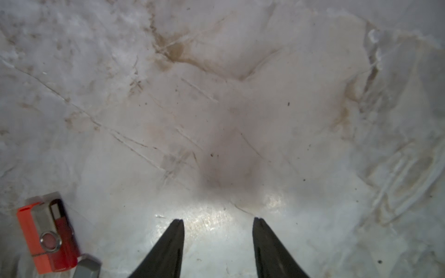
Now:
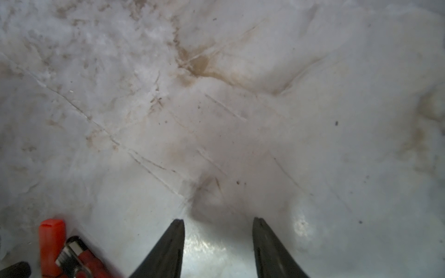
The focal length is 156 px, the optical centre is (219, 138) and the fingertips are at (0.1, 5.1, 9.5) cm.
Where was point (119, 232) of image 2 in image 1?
[105, 205]
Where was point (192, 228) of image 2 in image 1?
[172, 196]
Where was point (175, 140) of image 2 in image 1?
[155, 120]
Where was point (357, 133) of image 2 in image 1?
[303, 112]
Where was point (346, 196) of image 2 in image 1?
[294, 161]
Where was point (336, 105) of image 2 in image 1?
[288, 89]
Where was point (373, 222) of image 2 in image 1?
[313, 180]
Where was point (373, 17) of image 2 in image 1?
[316, 17]
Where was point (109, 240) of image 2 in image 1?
[96, 214]
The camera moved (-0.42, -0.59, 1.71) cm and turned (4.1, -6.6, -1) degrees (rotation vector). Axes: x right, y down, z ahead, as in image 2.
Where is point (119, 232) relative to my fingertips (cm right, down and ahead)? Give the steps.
Same point in image 1: (105, 205)
Lens distortion: small, but non-square pixels can throw off triangulation
Depth ≈ 11.7 cm
Right of the camera ≈ -7.5 cm
Down from the camera ≈ 6.6 cm
From the fingertips = (right, down, depth) - fingertips = (-7.5, 6.6, 11.7) - (0.1, 5.1, 9.5) = (-7.6, 1.5, 2.2) cm
If I closed now, would that point be between the fingertips? no
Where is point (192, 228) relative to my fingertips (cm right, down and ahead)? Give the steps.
Same point in image 1: (172, 196)
Lens distortion: small
With the camera's turn undone = (172, 196) rotated by (-4.1, 6.6, 1) degrees = (189, 207)
Shift in y = 207 - 228 = -21 px
Pixels from centre = 207 - 138 = 69 px
Depth = (focal length · move down - pixels from centre · move ahead) / shift = (156 · (-0.59) - 69 · 1.71) / (-21) = (-92.04 - 117.99) / (-21) = -210.03 / (-21) = 10.0 cm
Right of the camera ≈ -1.7 cm
Down from the camera ≈ 5.4 cm
From the fingertips = (right, down, depth) - fingertips = (-1.7, 5.4, 10.0) - (0.1, 5.1, 9.5) = (-1.8, 0.3, 0.5) cm
If I closed now, would that point be between the fingertips? yes
